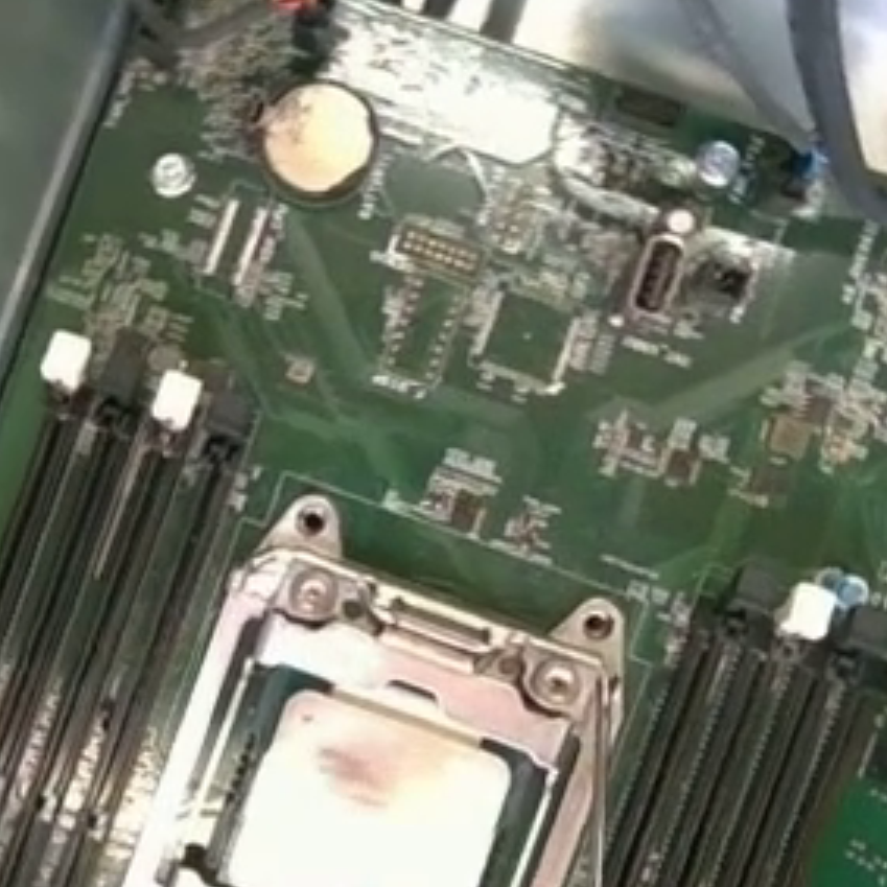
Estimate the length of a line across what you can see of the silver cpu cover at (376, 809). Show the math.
Actual size: about 7.6 cm
Opposite edges: (173, 740), (567, 875)
Apparent size = sqrt((567 - 173)^2 + (875 - 740)^2) = 416 px
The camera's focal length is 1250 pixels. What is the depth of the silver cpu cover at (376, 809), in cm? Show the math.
Depth = focal length * actual size / apparent size = 1250 * 7.6 / 416 = 22.8 cm
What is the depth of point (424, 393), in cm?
23.1
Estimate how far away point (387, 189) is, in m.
0.23
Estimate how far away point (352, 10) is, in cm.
23.2
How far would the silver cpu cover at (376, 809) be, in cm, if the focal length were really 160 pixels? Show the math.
Depth = focal length * actual size / apparent size = 160 * 7.6 / 416 = 2.9 cm
